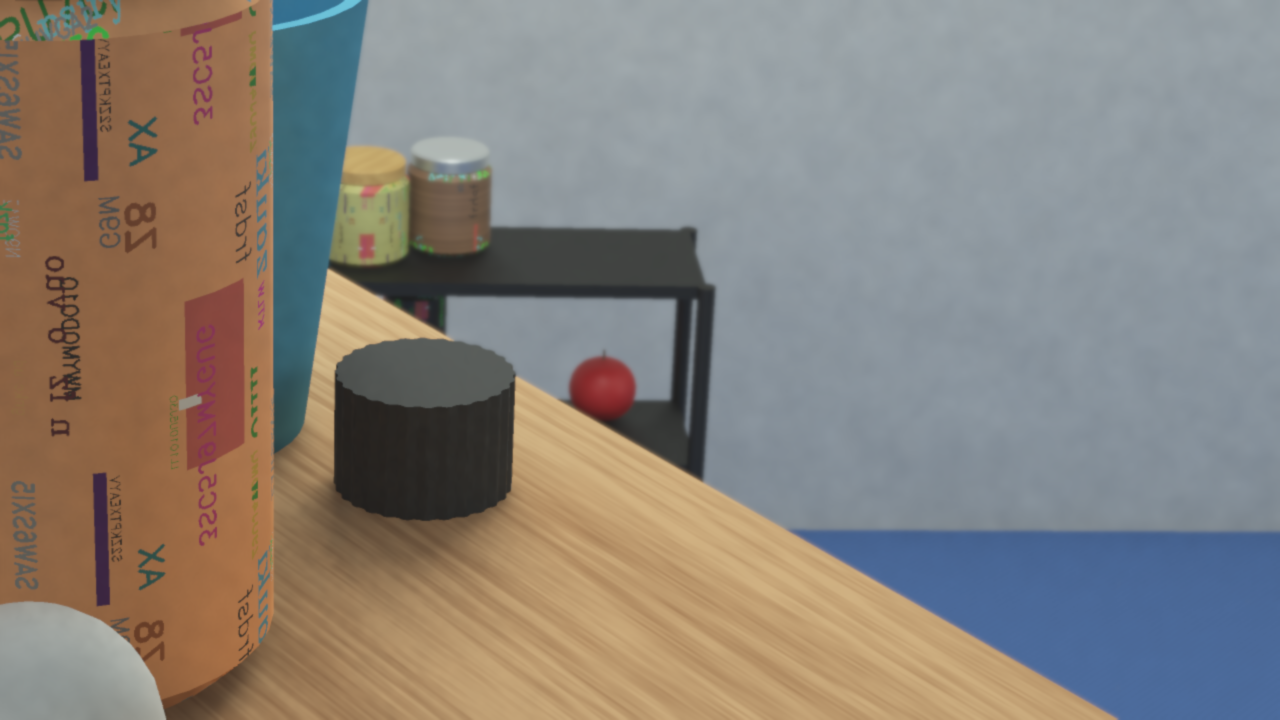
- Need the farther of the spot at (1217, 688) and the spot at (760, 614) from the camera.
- The farther one is the spot at (1217, 688).
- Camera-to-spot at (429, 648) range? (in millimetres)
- The depth is 507 millimetres.
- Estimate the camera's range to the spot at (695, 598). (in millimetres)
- Around 530 millimetres.
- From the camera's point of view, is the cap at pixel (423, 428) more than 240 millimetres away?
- Yep
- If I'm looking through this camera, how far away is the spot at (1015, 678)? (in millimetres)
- It's 507 millimetres away.
